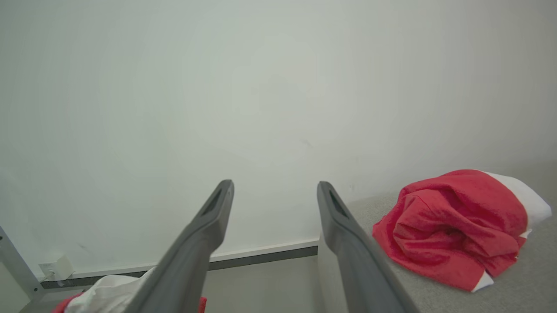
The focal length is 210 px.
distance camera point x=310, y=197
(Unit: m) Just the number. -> 0.722
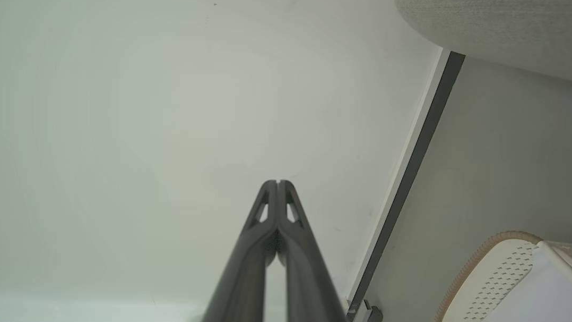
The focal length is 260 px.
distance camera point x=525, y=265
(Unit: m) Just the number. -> 0.403
